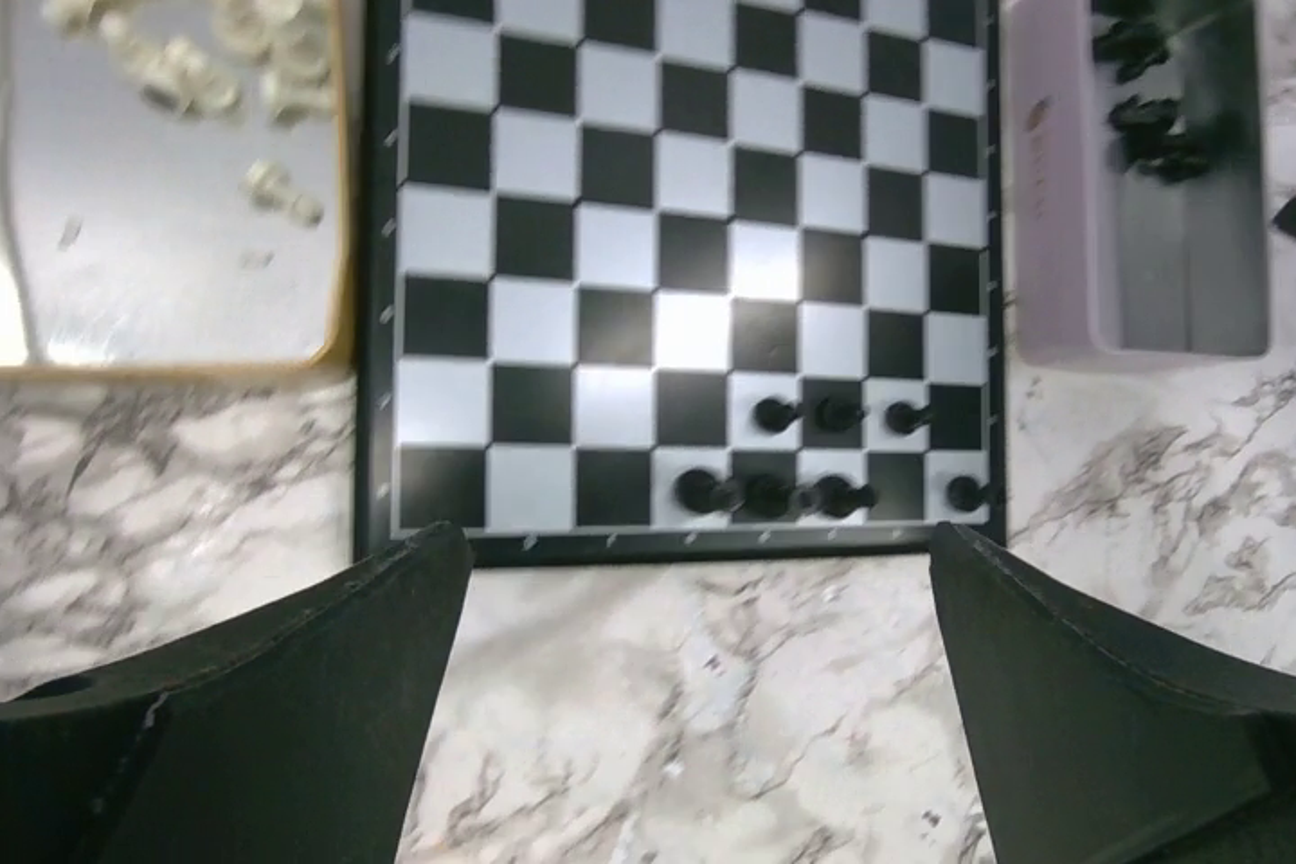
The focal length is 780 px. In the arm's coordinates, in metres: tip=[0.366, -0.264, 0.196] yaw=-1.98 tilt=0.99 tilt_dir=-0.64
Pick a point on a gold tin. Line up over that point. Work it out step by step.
Gold tin: pixel (342, 180)
Spot straight below the gripper: (573, 522)
Error right in the image ≈ -0.084 m
Error up in the image ≈ 0.121 m
Image right, in the arm's axes = (cos(yaw), sin(yaw)) = (cos(-1.98), sin(-1.98)) = (-0.398, -0.917)
Image up, in the arm's axes = (-sin(yaw), cos(yaw)) = (0.917, -0.398)
Move = error right × image right + error up × image up = -0.084 × (-0.398, -0.917) + 0.121 × (0.917, -0.398) = (0.144, 0.029) m
Target = tip + move = (0.366, -0.264) + (0.144, 0.029) = (0.510, -0.235) m
Length of the move = √(0.144² + 0.029²) = 0.147 m
Already lined up (within 0.02 m)? 0.147 ≥ 0.02, so no
